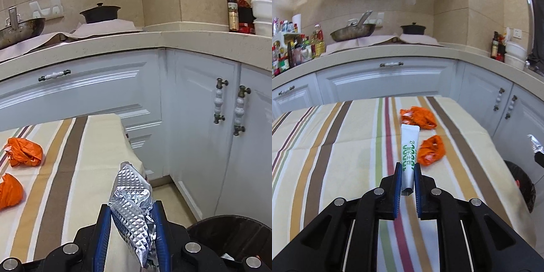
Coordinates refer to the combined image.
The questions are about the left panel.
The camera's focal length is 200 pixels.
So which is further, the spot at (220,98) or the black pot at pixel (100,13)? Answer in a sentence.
The black pot at pixel (100,13) is the farther one.
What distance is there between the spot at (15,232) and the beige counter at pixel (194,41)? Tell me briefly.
About 22.4 in, straight-line.
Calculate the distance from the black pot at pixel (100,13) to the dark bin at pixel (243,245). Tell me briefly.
Somewhere around 40.1 in.
